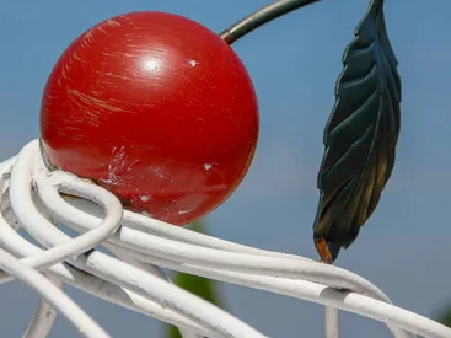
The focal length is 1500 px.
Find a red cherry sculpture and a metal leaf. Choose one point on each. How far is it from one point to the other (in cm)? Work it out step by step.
Red cherry sculpture: pixel (151, 113), depth: about 95.0 cm
Metal leaf: pixel (358, 134), depth: about 103.7 cm
Difference across the image: about 14.0 cm
Depth difference = 103.7 - 95.0 = 8.7 cm
Total distance = sqrt(difference across the image^2 + depth difference^2) = sqrt(14.0^2 + 8.7^2) = 16.5 cm
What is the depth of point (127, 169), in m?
0.958
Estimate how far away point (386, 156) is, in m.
1.068
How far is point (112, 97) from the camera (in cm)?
95.7
